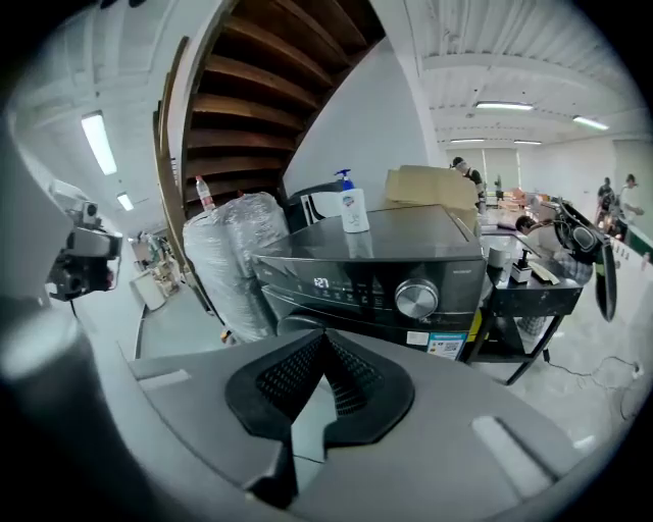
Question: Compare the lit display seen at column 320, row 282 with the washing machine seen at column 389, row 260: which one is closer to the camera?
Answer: washing machine

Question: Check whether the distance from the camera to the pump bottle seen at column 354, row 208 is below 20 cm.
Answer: nope

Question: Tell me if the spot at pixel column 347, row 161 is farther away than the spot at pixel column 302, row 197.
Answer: yep

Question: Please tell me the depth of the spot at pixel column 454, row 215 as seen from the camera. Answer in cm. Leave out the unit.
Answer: 36.5

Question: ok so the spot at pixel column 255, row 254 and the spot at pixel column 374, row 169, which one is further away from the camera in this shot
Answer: spot at pixel column 374, row 169

